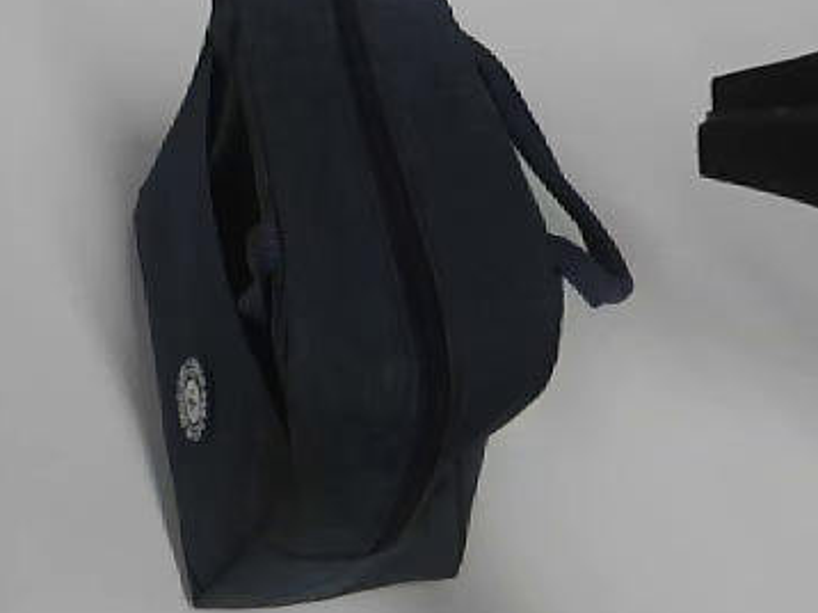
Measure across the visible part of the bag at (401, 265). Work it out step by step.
True span ≈ 21.9 cm
Opposite edges: (148, 301), (607, 237)
Span in pixels = √((607 − 148)² + (301 − 237)²) = 463 px
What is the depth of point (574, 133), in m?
0.708
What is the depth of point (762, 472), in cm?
57.6
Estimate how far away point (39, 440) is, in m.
0.510
